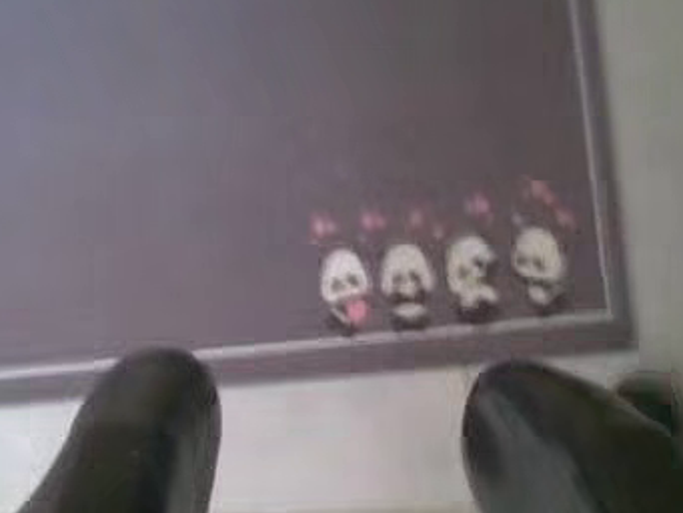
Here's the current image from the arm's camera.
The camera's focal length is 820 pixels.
The spot at pixel (493, 319) and the spot at pixel (279, 217): distance (inches)? Return JSON.
Answer:
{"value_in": 7.4}
Give the depth of the spot at pixel (129, 215) relative to the camera. Answer in inches. Return JSON.
Answer:
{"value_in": 26.8}
The spot at pixel (37, 285): less than 10 inches from camera? Return JSON.
Answer:
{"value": false}
